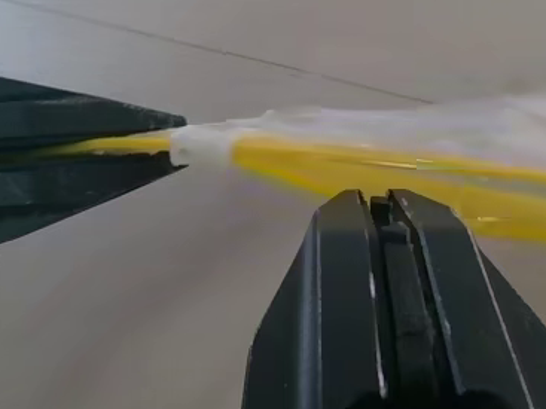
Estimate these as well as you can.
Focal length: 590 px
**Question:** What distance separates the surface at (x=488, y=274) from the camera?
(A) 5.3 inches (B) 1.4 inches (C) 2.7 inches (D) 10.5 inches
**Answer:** (C) 2.7 inches

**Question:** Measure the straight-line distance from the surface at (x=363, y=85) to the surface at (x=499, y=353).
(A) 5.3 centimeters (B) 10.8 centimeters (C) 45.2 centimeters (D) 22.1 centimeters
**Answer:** (D) 22.1 centimeters

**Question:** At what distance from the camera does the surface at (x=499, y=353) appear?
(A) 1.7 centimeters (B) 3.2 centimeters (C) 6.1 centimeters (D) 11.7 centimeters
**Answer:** (C) 6.1 centimeters

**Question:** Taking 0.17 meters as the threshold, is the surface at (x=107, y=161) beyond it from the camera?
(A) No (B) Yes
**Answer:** (A) No

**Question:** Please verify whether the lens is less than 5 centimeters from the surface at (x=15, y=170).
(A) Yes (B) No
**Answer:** (B) No

